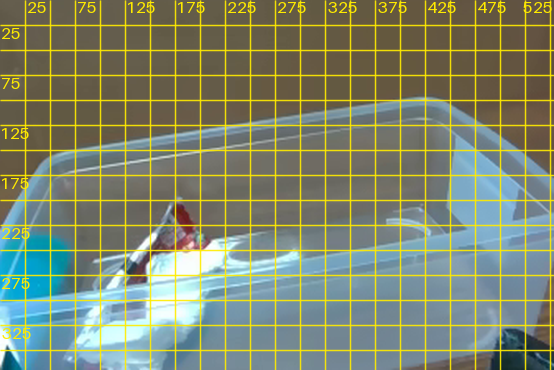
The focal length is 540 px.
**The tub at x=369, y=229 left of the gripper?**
no

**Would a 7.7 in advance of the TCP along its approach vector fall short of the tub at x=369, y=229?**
yes

